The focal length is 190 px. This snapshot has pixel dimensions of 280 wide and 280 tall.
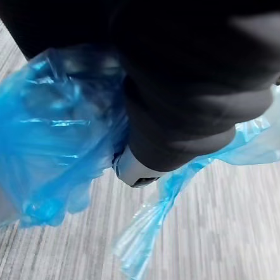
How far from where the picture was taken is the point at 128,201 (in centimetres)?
82.4

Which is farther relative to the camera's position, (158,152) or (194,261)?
(194,261)

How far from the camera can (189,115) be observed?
0.057m

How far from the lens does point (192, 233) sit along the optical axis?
1.061 metres

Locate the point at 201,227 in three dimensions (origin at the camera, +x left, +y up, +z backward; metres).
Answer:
(-0.363, -0.524, -1.132)

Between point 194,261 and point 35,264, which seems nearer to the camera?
point 35,264

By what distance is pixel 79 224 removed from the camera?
2.132 ft

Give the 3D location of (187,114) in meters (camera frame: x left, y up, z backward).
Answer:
(-0.014, 0.007, -0.057)

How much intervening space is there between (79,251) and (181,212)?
0.615 meters

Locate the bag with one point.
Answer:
[24, 155]

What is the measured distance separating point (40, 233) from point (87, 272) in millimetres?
204

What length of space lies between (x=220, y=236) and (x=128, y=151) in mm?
1415

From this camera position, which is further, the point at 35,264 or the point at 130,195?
the point at 130,195

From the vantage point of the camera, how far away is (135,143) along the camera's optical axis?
7.9 centimetres

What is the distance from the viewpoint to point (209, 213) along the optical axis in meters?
1.253

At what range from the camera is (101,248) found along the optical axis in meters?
0.672

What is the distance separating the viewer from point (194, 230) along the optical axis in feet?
3.549

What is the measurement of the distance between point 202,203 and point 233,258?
429mm
